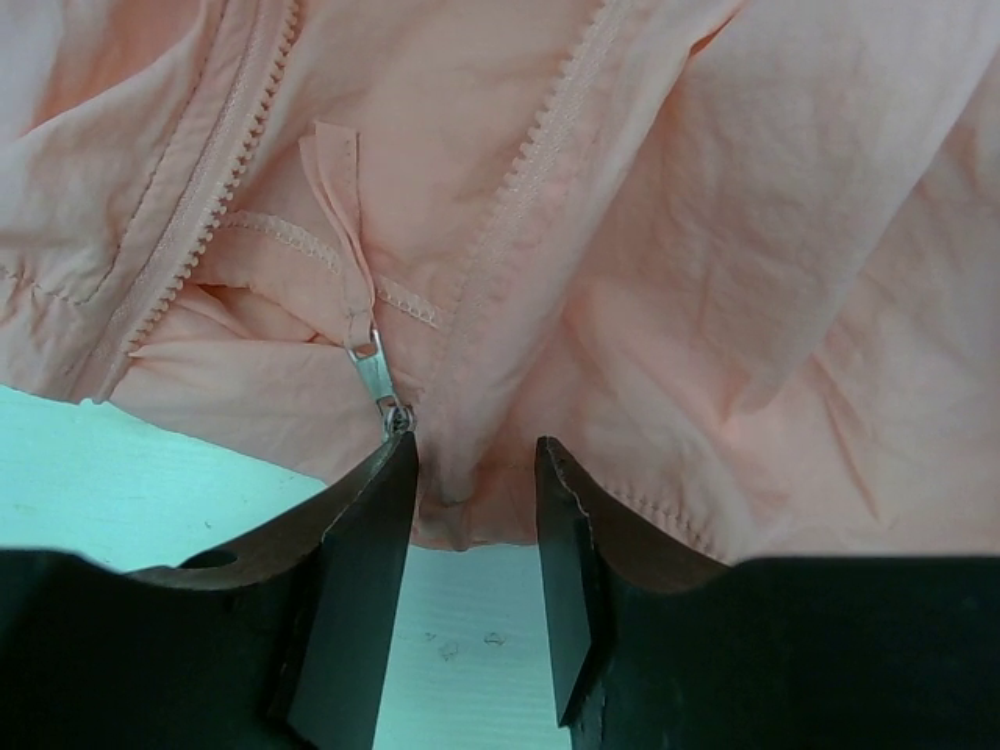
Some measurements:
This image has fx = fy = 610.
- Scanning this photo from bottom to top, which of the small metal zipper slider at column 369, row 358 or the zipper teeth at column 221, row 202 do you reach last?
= the zipper teeth
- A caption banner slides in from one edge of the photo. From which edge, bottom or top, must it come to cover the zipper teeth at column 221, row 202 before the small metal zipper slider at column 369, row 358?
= top
